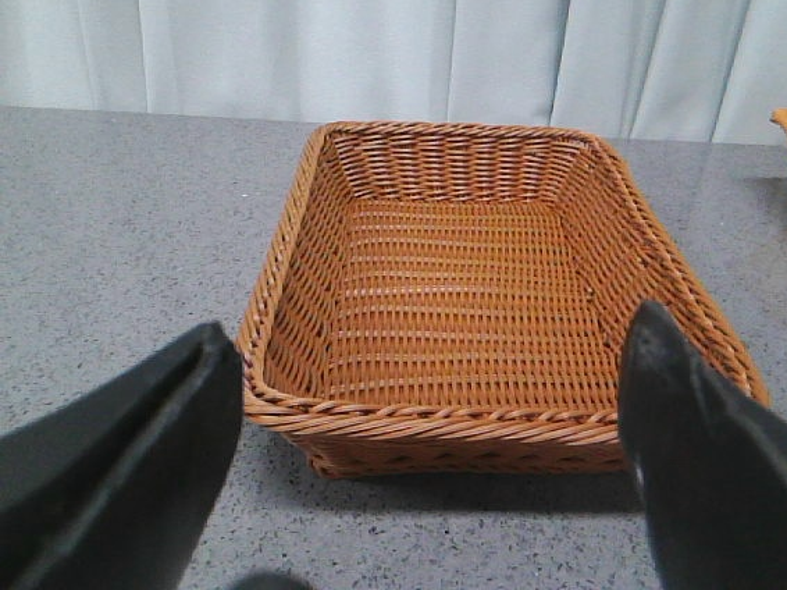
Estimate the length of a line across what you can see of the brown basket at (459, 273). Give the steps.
Real span ~ 24.2 cm
Edges: (251, 301), (704, 292)
Apparent span = sqrt((704 - 251)**2 + (301 - 292)**2) = 453 px
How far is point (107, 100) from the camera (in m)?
0.715
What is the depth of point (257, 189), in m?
0.589
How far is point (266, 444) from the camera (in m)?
0.345
